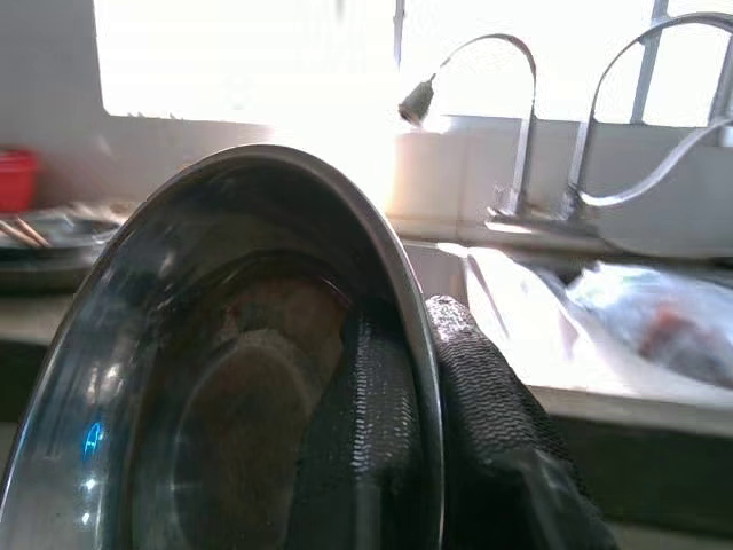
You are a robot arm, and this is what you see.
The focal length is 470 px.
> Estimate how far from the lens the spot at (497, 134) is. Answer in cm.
83.1 cm
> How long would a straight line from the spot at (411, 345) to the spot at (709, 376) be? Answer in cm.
51.6 cm
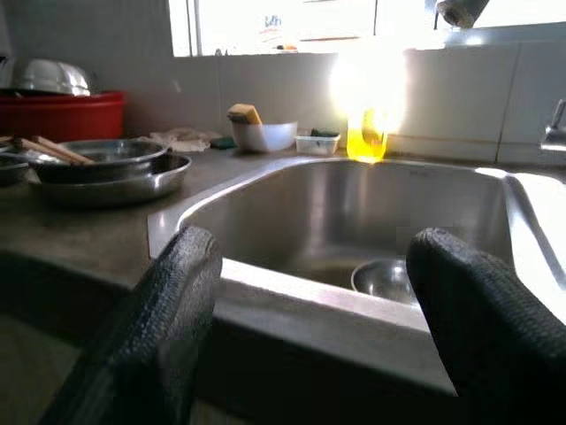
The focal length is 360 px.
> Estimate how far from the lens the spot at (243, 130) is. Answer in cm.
70.2 cm
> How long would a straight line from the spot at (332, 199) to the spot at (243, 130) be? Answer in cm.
21.7 cm
